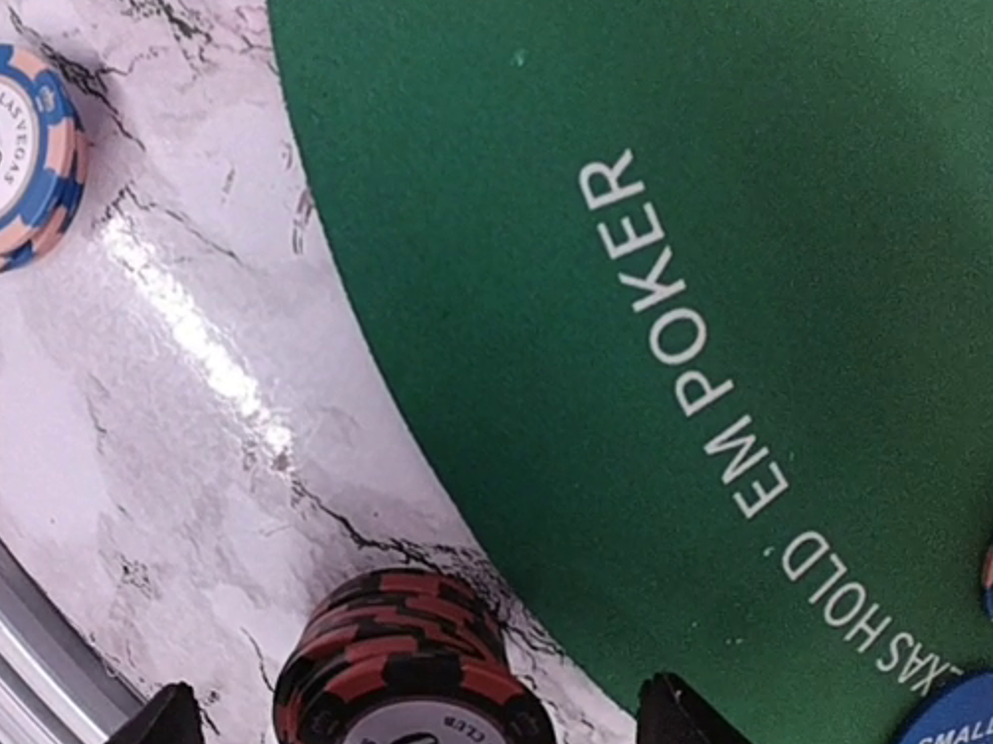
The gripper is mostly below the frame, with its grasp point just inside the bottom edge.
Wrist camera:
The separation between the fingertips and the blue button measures 15 cm.
